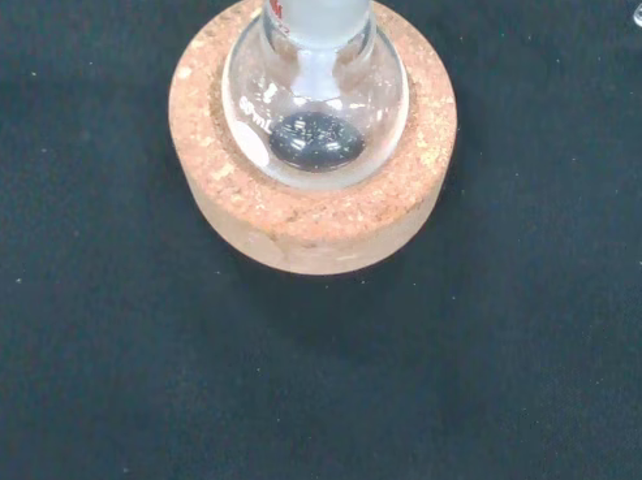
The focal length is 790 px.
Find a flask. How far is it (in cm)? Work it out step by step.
Position in the image: (315, 121)
Endpoints: (222, 91), (408, 91)
Size in the image = 408 - 222 = 186 px
Actual size ≈ 5.0 cm
Distance from the camera = focal length · actual size / size in the image = 790 · 5.0 / 186 = 21.2 cm
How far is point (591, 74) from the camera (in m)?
0.264
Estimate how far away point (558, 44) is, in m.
0.266
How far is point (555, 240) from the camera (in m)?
0.245
